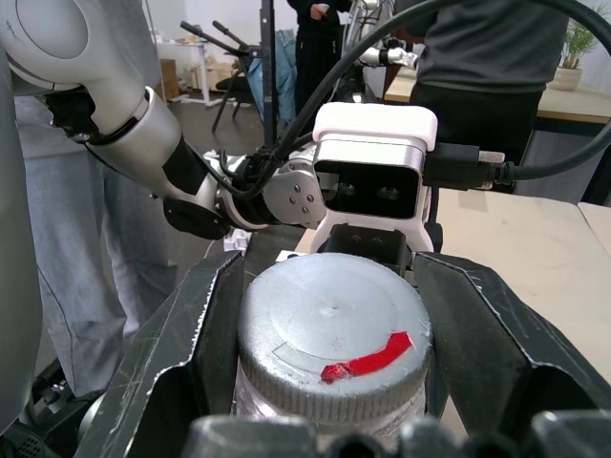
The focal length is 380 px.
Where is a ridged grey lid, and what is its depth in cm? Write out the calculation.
Position in the image: (332, 333)
Edge pixels: (238, 332), (430, 354)
Size in the image = sqrt((430 - 238)^2 + (354 - 332)^2) = 193 px
Actual size ≈ 4.1 cm
Depth = focal length * actual size / size in the image = 380 * 4.1 / 193 = 8.1 cm
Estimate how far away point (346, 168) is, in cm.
13.4
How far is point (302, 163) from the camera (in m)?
0.282
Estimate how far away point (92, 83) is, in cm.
23.8
